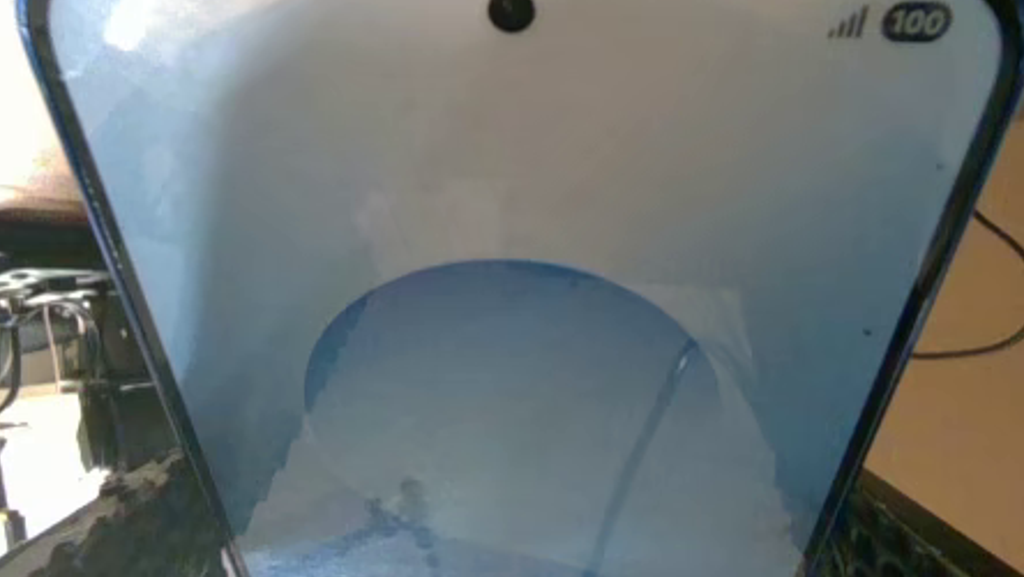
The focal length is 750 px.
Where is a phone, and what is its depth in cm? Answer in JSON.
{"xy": [533, 169], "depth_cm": 6.4}
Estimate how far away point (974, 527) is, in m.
0.728
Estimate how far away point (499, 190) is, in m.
0.065
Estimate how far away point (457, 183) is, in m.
0.065
